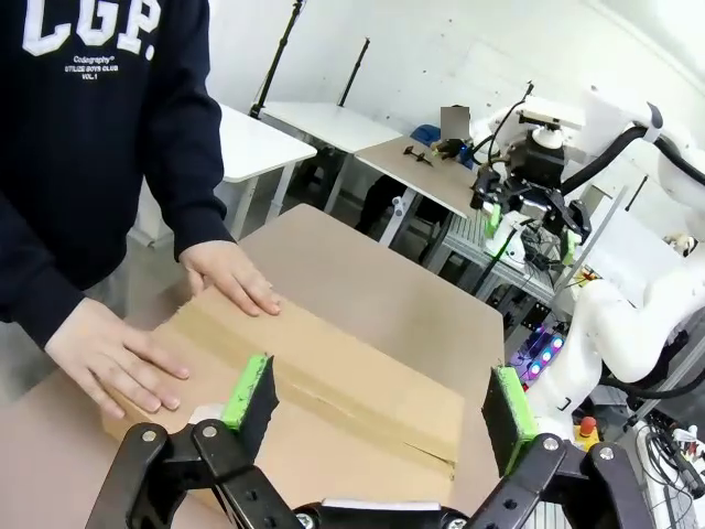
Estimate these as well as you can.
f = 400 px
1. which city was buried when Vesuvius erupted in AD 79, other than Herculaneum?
Pompeii was buried in that eruption.
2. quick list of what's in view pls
A cardboard box, a person's hands and dark sweatshirt, gripper jaws with green edges, several tables, a white robot arm, cables and a red and yellow button.
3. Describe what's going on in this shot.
A person in a dark sweatshirt is pressing both hands on a flat cardboard box on a brown-topped table, with a black and green gripper in the foreground. Behind them is a white-walled room with more tables, a white robot arm on the right and someone sitting in the background.
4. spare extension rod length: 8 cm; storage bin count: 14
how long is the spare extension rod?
The spare extension rod is 8 cm long.
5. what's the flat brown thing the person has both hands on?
A cardboard box
6. The box located at 332,380 — depth (centimetres)?
approx. 42.9 centimeters
